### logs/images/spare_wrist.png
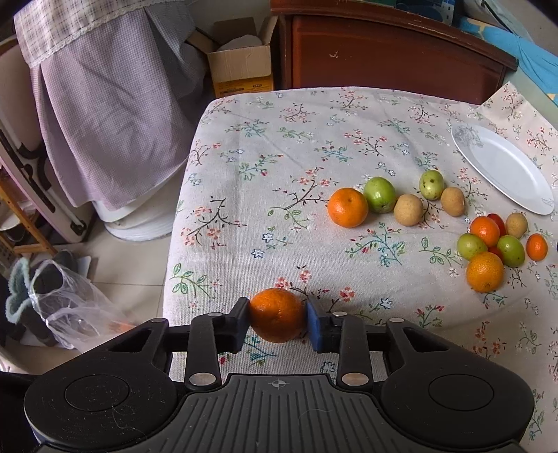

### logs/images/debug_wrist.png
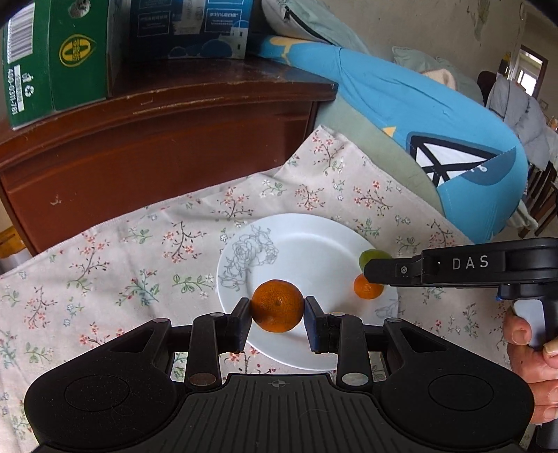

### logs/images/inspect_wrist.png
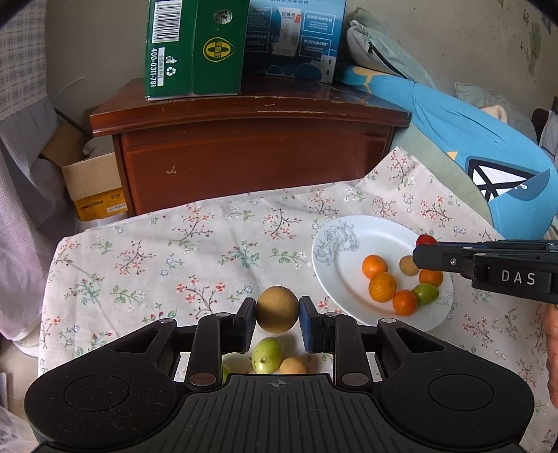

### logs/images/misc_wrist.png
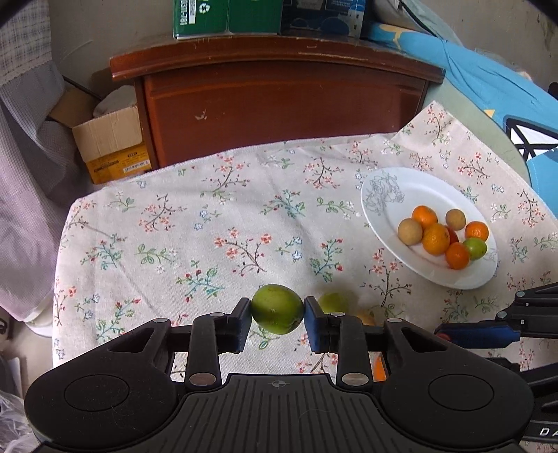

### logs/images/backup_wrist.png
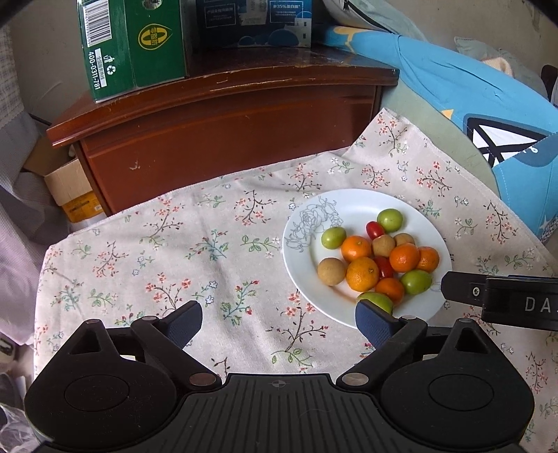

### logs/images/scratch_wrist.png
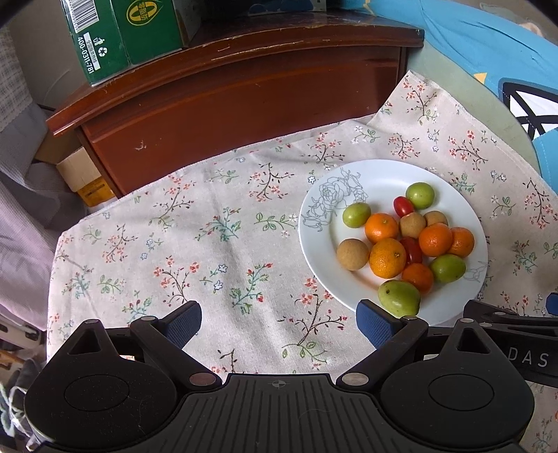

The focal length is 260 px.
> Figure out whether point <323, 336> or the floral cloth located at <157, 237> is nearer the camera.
point <323, 336>
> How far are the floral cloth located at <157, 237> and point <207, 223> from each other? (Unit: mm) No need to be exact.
65
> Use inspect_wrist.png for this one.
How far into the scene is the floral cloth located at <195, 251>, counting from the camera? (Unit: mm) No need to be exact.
313
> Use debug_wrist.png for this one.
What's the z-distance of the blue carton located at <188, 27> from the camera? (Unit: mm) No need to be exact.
335
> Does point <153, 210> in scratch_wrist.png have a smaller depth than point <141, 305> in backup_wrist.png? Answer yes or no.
no
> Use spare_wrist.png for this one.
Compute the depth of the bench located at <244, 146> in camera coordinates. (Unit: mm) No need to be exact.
286
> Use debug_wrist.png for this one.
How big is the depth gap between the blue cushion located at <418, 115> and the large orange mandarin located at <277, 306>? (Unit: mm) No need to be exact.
121
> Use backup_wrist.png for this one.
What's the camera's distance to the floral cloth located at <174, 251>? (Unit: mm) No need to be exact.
292
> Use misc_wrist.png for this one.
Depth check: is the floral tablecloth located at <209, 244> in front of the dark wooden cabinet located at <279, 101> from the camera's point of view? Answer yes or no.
yes
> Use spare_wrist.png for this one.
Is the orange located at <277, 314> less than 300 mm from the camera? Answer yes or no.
yes
